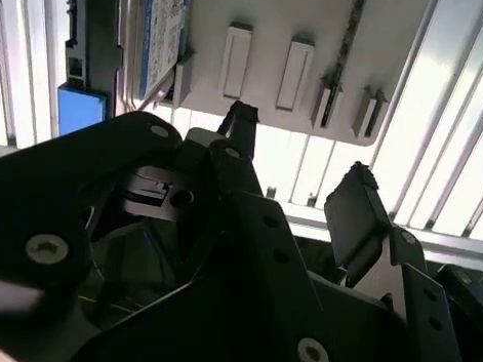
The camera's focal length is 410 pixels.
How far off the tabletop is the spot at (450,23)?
Approximately 0.0 centimeters
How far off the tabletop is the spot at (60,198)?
Approximately 26.7 centimeters
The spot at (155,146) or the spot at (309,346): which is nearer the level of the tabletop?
The spot at (155,146)
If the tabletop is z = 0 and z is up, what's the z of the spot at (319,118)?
Approximately 3.1 centimeters
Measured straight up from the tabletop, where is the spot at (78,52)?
Approximately 15.6 centimeters
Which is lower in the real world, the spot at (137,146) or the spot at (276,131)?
The spot at (276,131)
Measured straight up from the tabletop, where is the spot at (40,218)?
Approximately 27.3 centimeters
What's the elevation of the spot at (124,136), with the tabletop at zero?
Approximately 24.0 centimeters
